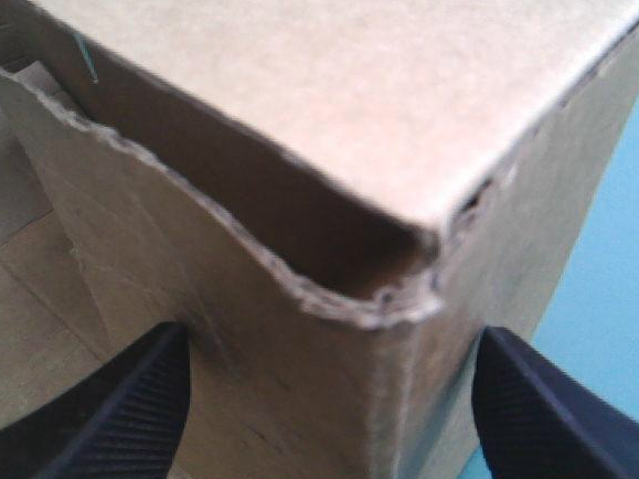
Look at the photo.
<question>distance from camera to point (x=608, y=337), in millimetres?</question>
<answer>252 millimetres.</answer>
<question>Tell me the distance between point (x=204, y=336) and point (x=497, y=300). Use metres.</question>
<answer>0.063 metres.</answer>
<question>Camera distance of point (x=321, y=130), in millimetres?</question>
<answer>80 millimetres.</answer>
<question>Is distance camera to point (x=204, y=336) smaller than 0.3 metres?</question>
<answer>Yes.</answer>
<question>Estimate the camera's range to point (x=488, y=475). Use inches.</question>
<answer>9.3 inches.</answer>
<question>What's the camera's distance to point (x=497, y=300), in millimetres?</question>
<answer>118 millimetres.</answer>
